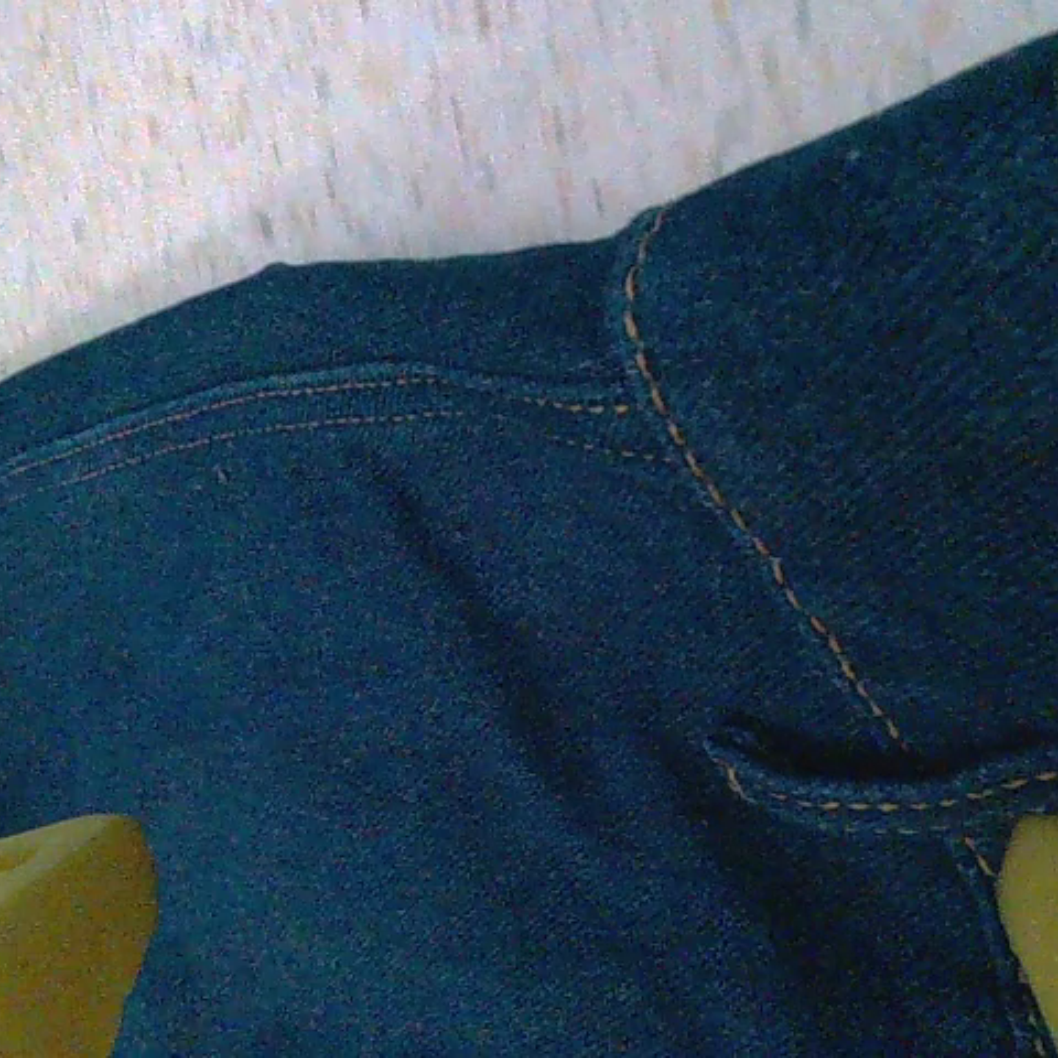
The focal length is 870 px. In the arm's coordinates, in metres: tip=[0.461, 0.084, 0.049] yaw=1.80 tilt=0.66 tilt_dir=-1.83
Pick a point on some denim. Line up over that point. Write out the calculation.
Denim: at (580, 644)
Spot straight below the gripper: (694, 768)
Error right in the picture ≈ -0.018 m
Error up in the picture ≈ 0.014 m
Picture right, in the arm's axes = (cos(yaw), sin(yaw)) = (cos(1.80), sin(1.80)) = (-0.227, 0.974)
Picture up, in the arm's axes = (-sin(yaw), cos(yaw)) = (-0.974, -0.227)
Move = error right × picture right + error up × picture up = -0.018 × (-0.227, 0.974) + 0.014 × (-0.974, -0.227) = (-0.010, -0.021) m
Goal = tip + move = (0.461, 0.084) + (-0.010, -0.021) = (0.451, 0.063) m
Distance to move = √((-0.010)² + (-0.021)²) = 0.023 m
Lined up already (within 0.02 m)? 0.023 ≥ 0.02, so no
